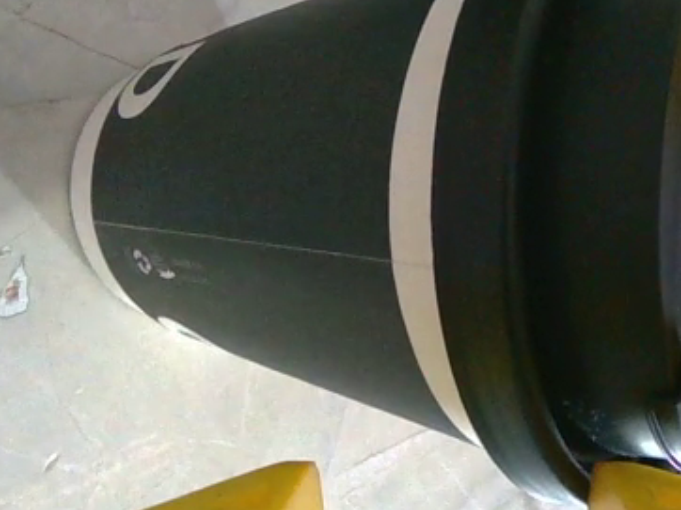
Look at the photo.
Tell me: right or left, which way does the lid at pixel [610, 185] have to move to be centred across the width of the photo? -> Left
To end up at the coffee cup at pixel [273, 241], should the lid at pixel [610, 185] be nudged left or right? -> Left
